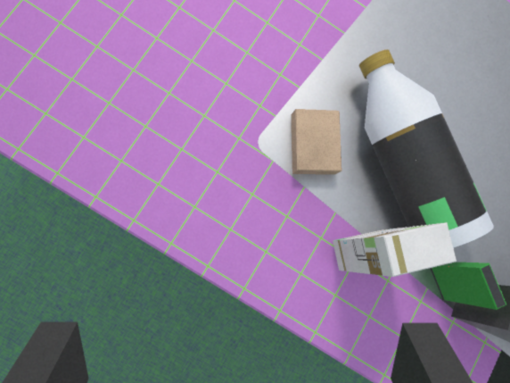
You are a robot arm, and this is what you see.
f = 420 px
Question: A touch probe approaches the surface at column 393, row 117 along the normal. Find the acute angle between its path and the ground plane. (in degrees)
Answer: 48°

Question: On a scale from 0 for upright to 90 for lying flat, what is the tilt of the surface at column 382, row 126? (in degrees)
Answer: 26°

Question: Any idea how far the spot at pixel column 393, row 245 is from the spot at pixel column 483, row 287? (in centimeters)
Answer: 11.1 centimeters

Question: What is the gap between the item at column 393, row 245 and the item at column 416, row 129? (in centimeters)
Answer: 1.5 centimeters

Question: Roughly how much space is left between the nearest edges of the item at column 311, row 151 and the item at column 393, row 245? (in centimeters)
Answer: 6.2 centimeters

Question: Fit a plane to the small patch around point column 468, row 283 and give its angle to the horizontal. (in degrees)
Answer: 90°

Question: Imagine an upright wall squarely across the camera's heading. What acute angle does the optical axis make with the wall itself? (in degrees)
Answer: 12°

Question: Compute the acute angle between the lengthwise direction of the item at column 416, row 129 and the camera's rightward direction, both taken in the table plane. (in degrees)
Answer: 67°

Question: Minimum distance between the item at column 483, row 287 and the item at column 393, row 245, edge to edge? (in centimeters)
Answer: 4.3 centimeters

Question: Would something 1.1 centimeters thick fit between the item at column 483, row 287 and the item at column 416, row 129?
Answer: Yes

